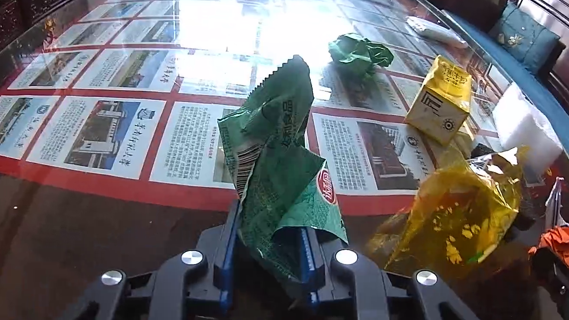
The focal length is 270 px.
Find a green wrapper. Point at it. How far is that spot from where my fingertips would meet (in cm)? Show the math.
Where the fingertips would meet: at (268, 211), depth ≈ 13.1 cm
Green wrapper: at (283, 183), depth ≈ 10.7 cm
Forward = object depth - fingertip depth = 10.7 - 13.1 = -2.4 cm
Right of the fingertips ≈ 0.6 cm
Down from the fingertips ≈ -1.8 cm
Total distance = √(forward² + right² + down²) = √((-2.4)² + 0.6² + (-1.8)²) = 3.1 cm
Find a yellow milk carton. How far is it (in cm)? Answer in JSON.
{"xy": [439, 111], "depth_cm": 18.4}
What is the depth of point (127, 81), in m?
0.200
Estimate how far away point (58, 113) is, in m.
0.164
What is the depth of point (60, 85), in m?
0.187
